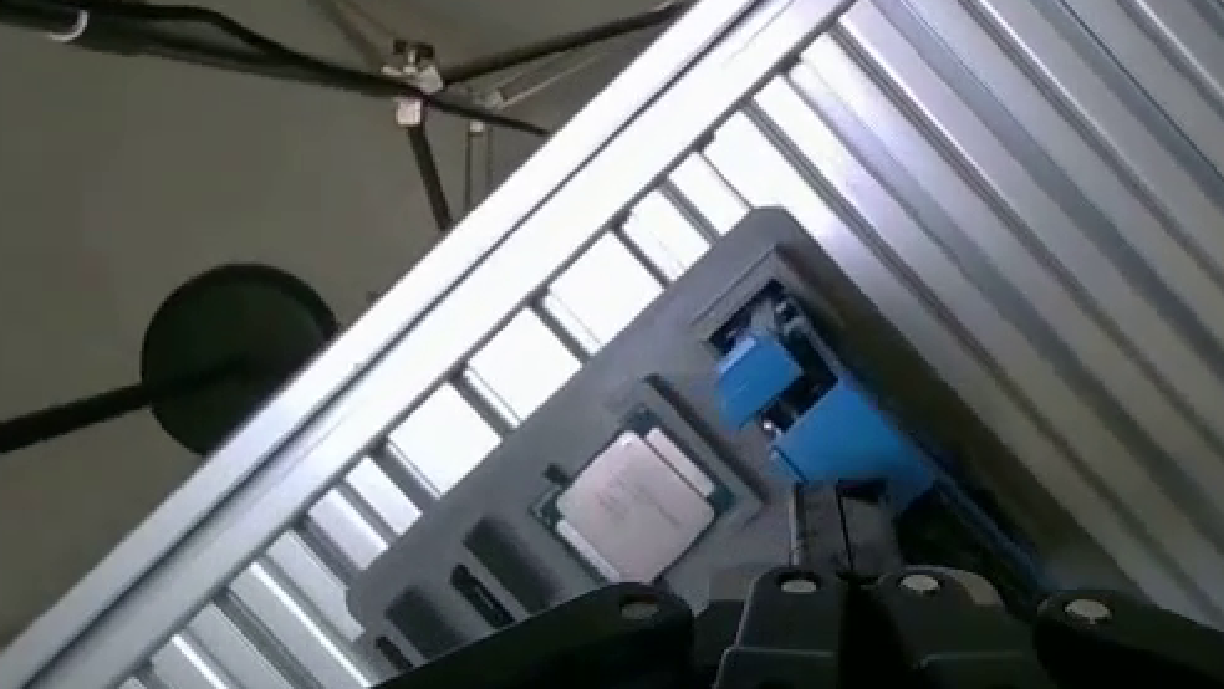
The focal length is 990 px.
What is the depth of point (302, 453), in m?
0.348
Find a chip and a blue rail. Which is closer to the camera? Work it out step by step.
Chip: pixel (628, 498), depth: about 32.8 cm
Blue rail: pixel (847, 443), depth: about 18.4 cm
Depths: 18.4 < 32.8
Closer to the camera: blue rail
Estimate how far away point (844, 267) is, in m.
0.341
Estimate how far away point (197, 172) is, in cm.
119.1
